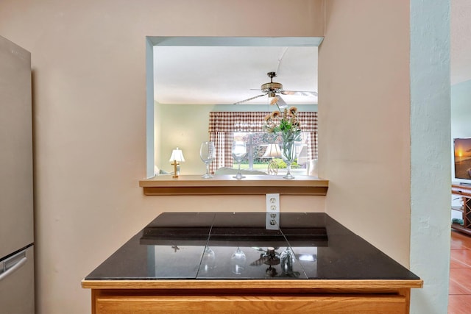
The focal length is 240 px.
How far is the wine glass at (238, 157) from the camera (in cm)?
134.6
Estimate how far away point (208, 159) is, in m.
1.372
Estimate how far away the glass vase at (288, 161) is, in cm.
138.5
